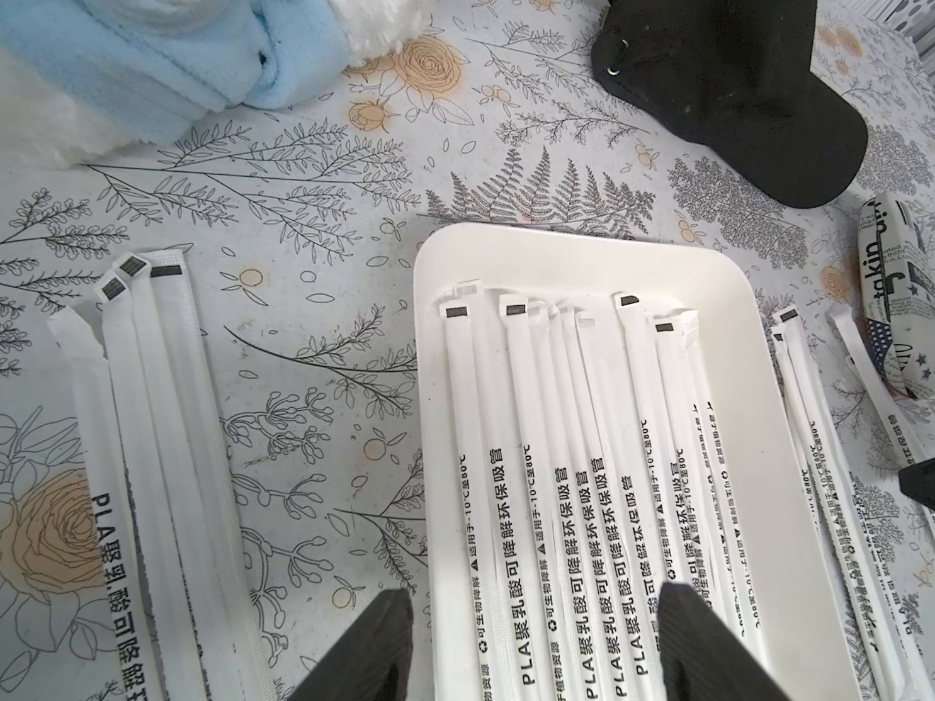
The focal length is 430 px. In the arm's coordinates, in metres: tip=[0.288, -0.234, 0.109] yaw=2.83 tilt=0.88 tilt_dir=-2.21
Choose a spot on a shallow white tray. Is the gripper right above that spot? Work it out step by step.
Shallow white tray: at (548, 264)
Going straight down, the gripper lands at: (447, 569)
Offset right in the picture ≈ 0.041 m
Offset up in the picture ≈ 0.135 m
Picture right, in the arm's axes = (cos(yaw), sin(yaw)) = (cos(2.83), sin(2.83)) = (-0.952, 0.307)
Picture up, in the arm's axes = (-sin(yaw), cos(yaw)) = (-0.307, -0.952)
Move = offset right × picture right + offset up × picture up = 0.041 × (-0.952, 0.307) + 0.135 × (-0.307, -0.952) = (-0.080, -0.116) m
Target = tip + move = (0.288, -0.234) + (-0.080, -0.116) = (0.208, -0.350) m
Distance to move = √((-0.080)² + (-0.116)²) = 0.141 m
Lined up (within 0.02 m)? 0.141 ≥ 0.02, so no
